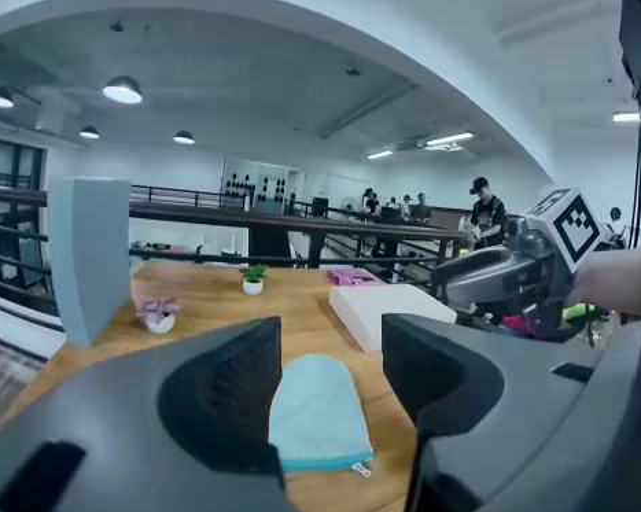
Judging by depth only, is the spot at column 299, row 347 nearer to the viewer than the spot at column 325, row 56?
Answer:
Yes
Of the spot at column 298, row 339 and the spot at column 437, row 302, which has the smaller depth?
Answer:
The spot at column 298, row 339 is closest.
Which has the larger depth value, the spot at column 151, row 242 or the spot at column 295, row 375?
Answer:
Farther: the spot at column 151, row 242
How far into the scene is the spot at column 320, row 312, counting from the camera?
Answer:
Somewhere near 0.635 metres.
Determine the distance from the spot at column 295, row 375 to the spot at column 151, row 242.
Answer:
I'd say 7.398 metres.
